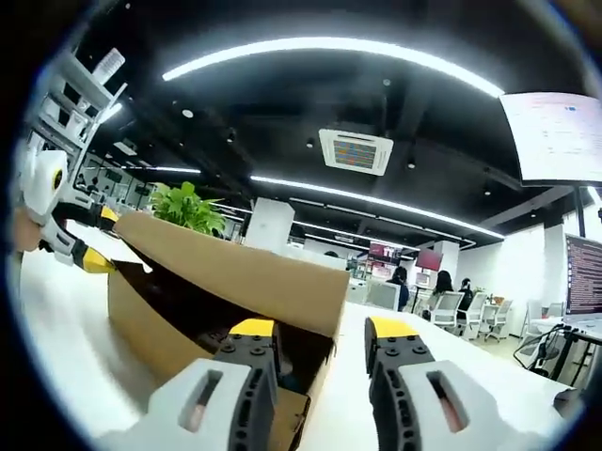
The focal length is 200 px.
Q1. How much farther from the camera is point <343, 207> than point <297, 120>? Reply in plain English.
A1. Subtracting the depth of point <297, 120> from that of point <343, 207> gives 1.66m.

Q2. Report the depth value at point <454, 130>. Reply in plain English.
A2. Point <454, 130> sits 1.60m from the camera.

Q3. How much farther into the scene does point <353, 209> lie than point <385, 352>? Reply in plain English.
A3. From the camera, point <353, 209> is more distant than point <385, 352> by 3.83m.

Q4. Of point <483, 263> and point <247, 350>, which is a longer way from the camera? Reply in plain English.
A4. Of point <483, 263> and point <247, 350>, the one farther from the camera is point <483, 263>.

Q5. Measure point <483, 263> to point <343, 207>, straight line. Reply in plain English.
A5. A string stretched from point <483, 263> to point <343, 207> would measure 3.34m.

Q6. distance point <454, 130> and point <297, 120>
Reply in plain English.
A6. The real-world distance between point <454, 130> and point <297, 120> is approximately 1.91m.

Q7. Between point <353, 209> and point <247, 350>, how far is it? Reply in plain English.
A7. The straight-line distance between point <247, 350> and point <353, 209> is 3.93m.

